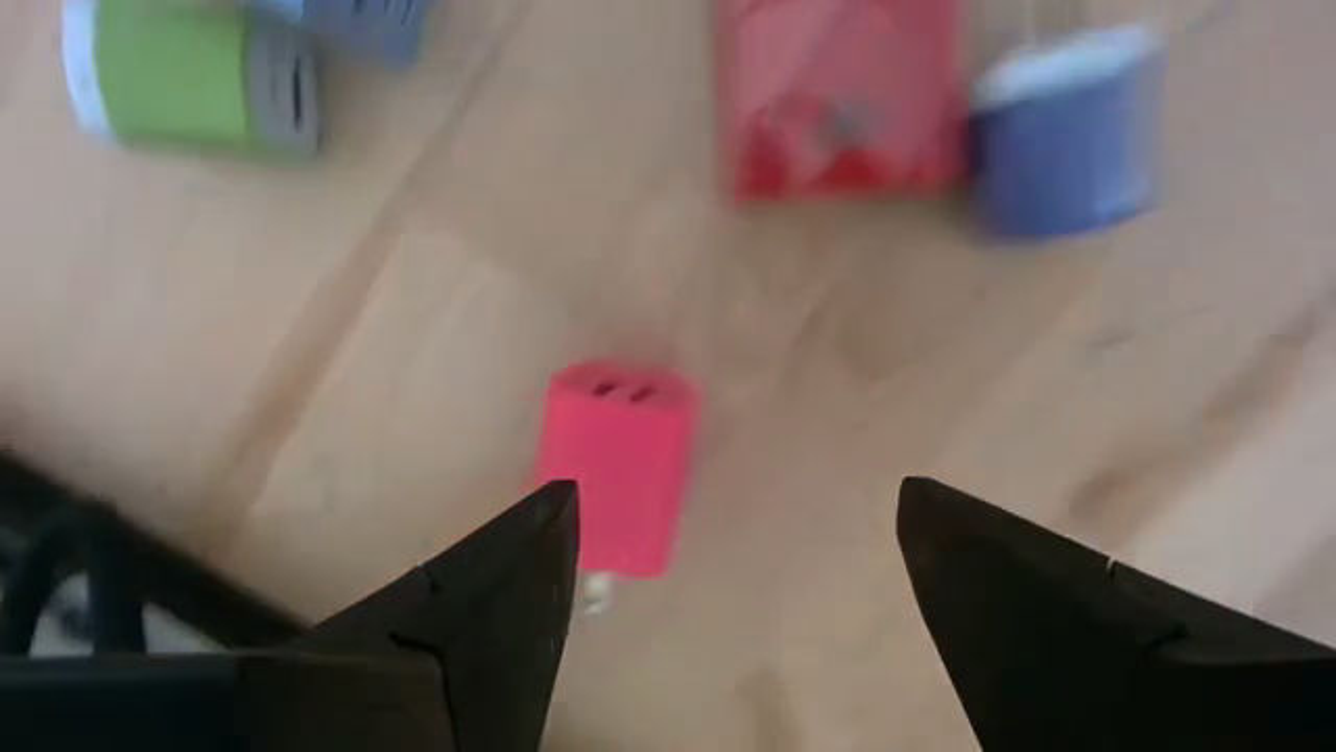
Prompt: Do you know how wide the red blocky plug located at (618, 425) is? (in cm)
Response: The red blocky plug located at (618, 425): about 3.3 centimetres.

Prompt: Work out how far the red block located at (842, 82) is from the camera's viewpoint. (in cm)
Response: It's about 13.2 centimetres away.

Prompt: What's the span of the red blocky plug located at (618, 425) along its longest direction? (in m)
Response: Probably 0.048 metres.

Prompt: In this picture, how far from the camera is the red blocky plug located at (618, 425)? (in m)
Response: It's 0.147 metres away.

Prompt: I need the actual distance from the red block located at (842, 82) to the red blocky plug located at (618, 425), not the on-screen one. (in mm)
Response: About 83 millimetres, straight-line.

